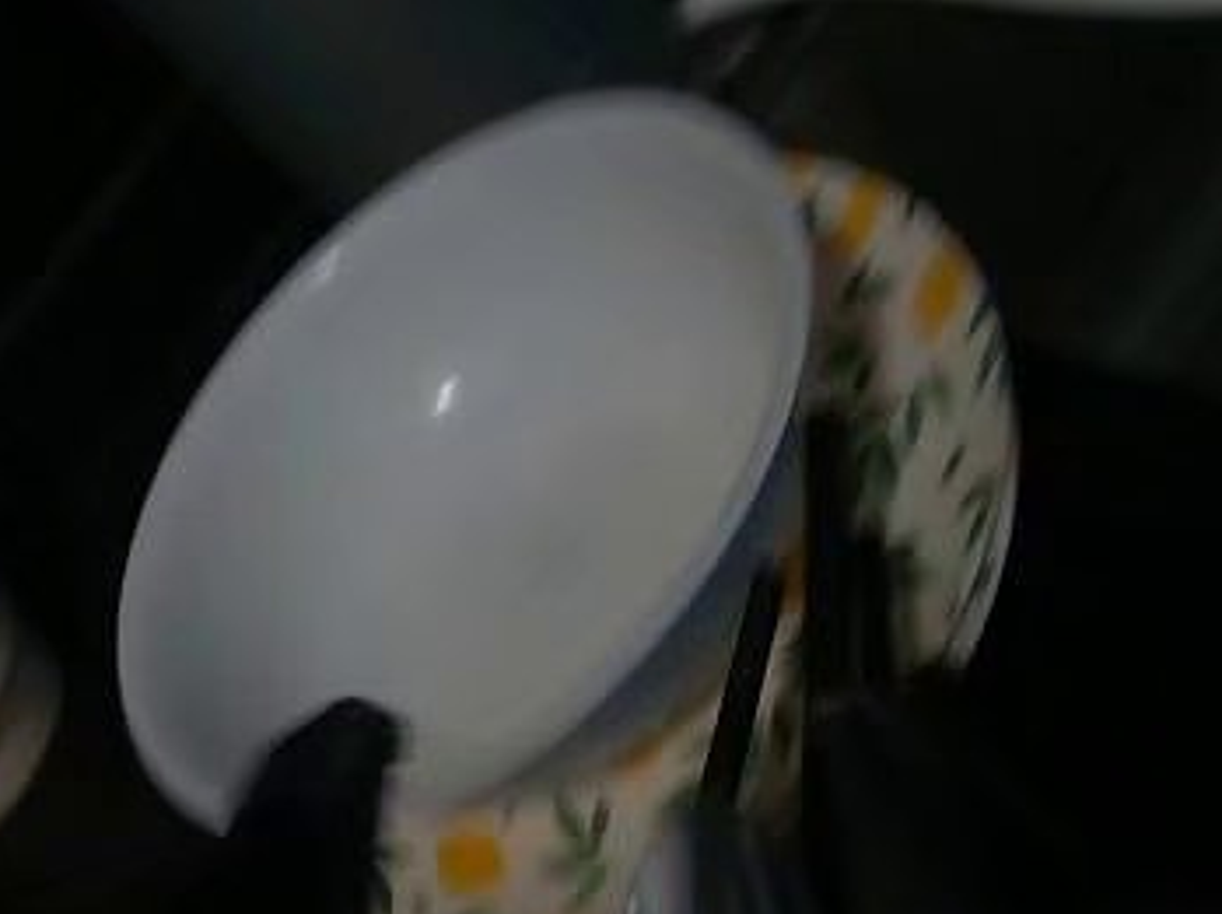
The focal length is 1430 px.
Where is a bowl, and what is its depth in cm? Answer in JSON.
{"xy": [481, 449], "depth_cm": 31.3}
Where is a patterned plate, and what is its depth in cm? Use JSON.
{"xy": [498, 898], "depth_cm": 26.3}
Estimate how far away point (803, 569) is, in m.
0.24
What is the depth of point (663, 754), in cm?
25.5
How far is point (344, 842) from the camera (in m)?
0.09
